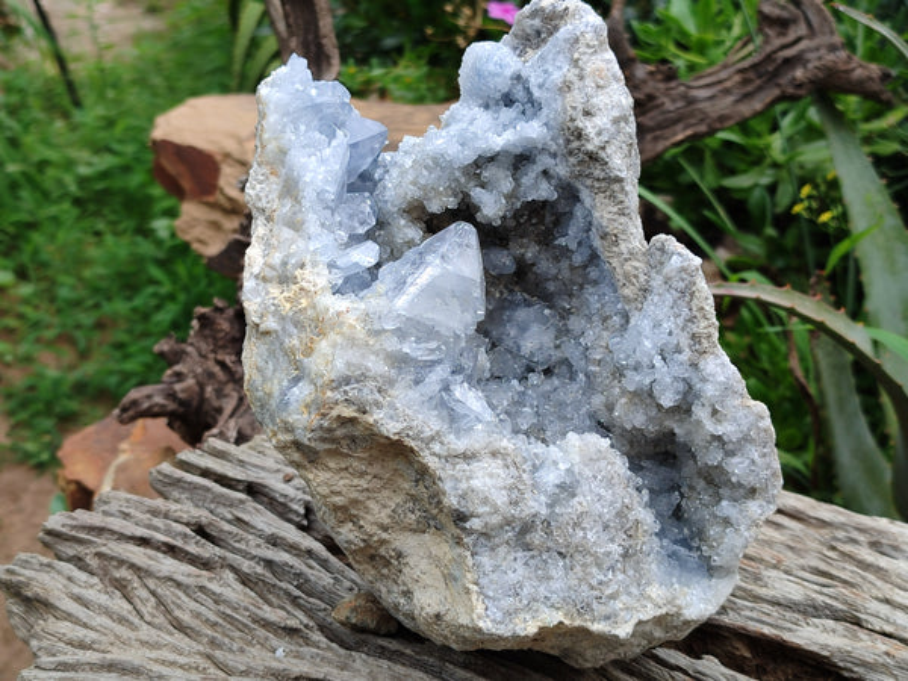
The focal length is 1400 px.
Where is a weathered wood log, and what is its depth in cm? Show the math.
Pixel: (200, 382)
Edge pixels: (176, 432), (235, 306)
Span in the image = sqrt((235 - 176)**2 + (432 - 306)**2) = 139 px
Real span ~ 8.2 cm
Depth = focal length * real span / span in the image = 1400 * 8.2 / 139 = 82.6 cm
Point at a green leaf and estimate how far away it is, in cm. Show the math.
Pixel: (852, 436)
Edge pixels: (822, 336), (876, 515)
Span in the image = sqrt((876 - 822)**2 + (515 - 336)**2) = 187 px
Real span ~ 10.4 cm
Depth = focal length * real span / span in the image = 1400 * 10.4 / 187 = 77.9 cm
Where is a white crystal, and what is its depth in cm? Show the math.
Pixel: (438, 282)
Edge pixels: (385, 321), (480, 253)
Span in the image = sqrt((480 - 385)**2 + (321 - 253)**2) = 117 px
Real span ~ 4.5 cm
Depth = focal length * real span / span in the image = 1400 * 4.5 / 117 = 53.8 cm
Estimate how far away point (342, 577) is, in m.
0.67
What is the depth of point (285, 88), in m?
0.56
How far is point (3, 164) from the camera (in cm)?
117.2
